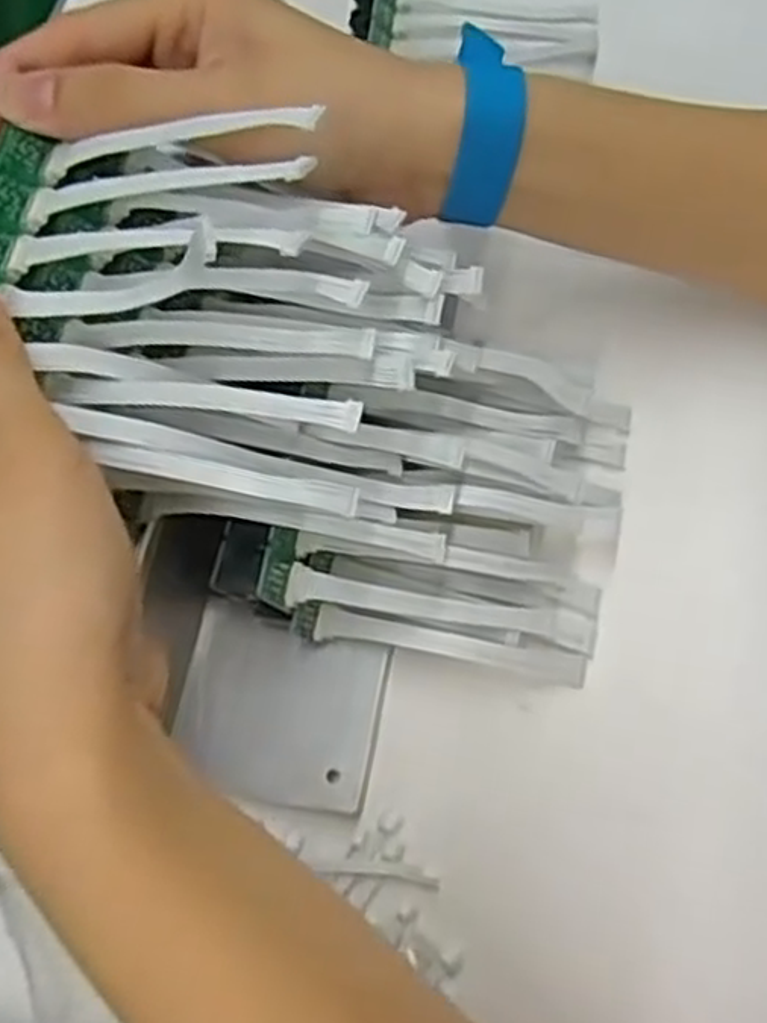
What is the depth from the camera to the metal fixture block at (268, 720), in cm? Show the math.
Edge pixels: (180, 690), (375, 741)
True size parallel to the image plane: about 6.6 cm
Apparent size = sqrt((375 - 180)^2 + (741 - 690)^2) = 202 px
Focal length: about 1040 px
Depth = focal length * true size / apparent size = 1040 * 6.6 / 202 = 34.0 cm
